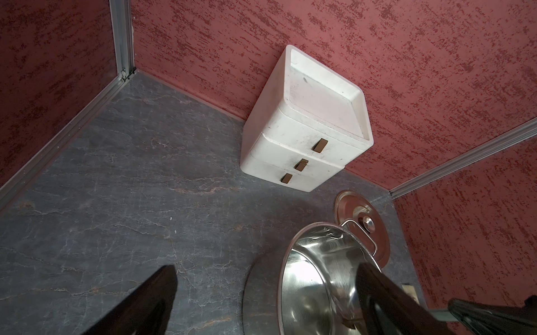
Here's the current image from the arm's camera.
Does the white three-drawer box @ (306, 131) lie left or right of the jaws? Right
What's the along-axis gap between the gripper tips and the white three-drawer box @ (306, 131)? About 13.9in
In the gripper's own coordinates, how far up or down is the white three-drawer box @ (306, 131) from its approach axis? Down 1.6in
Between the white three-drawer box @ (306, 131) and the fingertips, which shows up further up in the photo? The white three-drawer box @ (306, 131)
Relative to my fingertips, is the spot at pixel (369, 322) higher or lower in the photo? Lower
